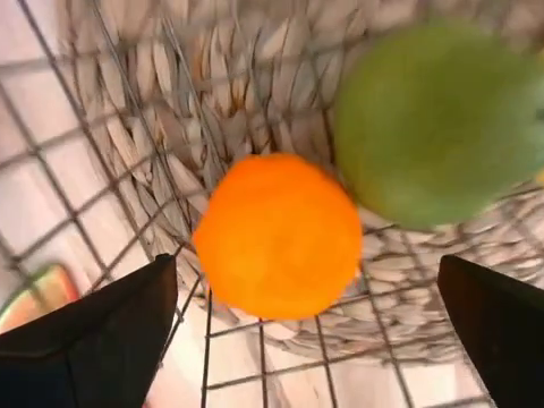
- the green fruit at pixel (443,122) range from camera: 119 mm.
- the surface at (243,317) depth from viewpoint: 238 mm.
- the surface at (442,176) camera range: 123 mm.
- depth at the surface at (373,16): 166 mm.
